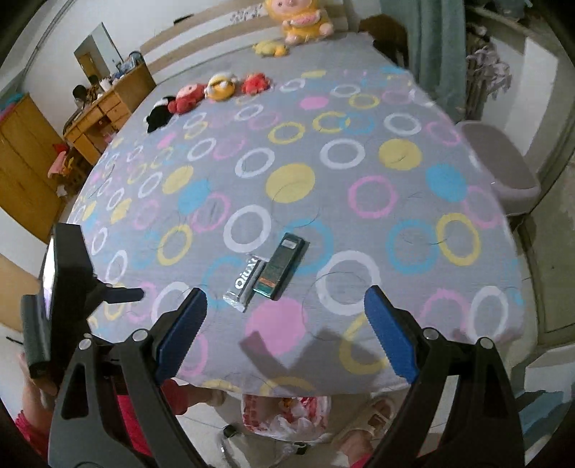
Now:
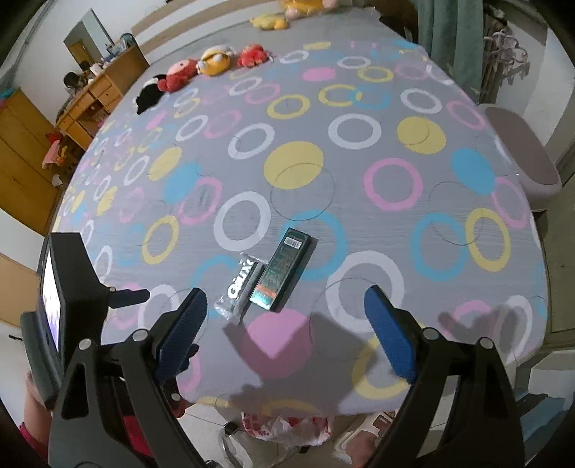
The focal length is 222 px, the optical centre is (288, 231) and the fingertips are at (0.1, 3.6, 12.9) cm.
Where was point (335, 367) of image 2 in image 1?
[325, 345]
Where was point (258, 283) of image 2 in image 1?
[260, 277]
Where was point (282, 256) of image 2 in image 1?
[280, 254]
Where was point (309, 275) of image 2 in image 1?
[302, 270]
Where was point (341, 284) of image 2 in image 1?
[328, 277]
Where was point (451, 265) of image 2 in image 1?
[422, 260]
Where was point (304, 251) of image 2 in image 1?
[299, 251]
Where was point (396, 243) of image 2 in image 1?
[374, 243]
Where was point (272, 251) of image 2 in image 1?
[272, 251]
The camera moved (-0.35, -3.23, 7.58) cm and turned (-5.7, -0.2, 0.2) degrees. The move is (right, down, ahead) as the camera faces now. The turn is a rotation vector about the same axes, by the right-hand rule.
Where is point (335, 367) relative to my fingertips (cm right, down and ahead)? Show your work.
Same point in image 1: (325, 345)
Lens distortion: too large to triangulate
Estimated depth: about 24.3 cm
Right of the camera: about 6.2 cm
Down from the camera: about 17.6 cm
Offset = (right, down, depth) - fingertips = (6.2, 17.6, 24.3) - (0.1, 3.6, 12.9) = (6.1, 14.0, 11.4) cm
Between the fingers? no
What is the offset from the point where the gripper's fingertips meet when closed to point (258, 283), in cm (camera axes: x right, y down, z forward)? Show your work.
Same point in image 1: (260, 277)
Lens distortion: small
Without the rotation = (260, 277) rotated by (5.7, 0.2, -0.2) degrees = (261, 254)
Shift in y = 254 - 283 = -29 px
Pixels from centre = 254 - 231 = 23 px
Depth = (focal length * move down - pixels from centre * move ahead) / shift = (222 * (-3.23) - 23 * 7.58) / (-29) = (-717.06 - 174.34) / (-29) = -891.4 / (-29) = 30.7 cm
Right of the camera: about -4.3 cm
Down from the camera: about 7.4 cm
Offset = (right, down, depth) - fingertips = (-4.3, 7.4, 30.7) - (0.1, 3.6, 12.9) = (-4.4, 3.8, 17.8) cm
Between the fingers? no
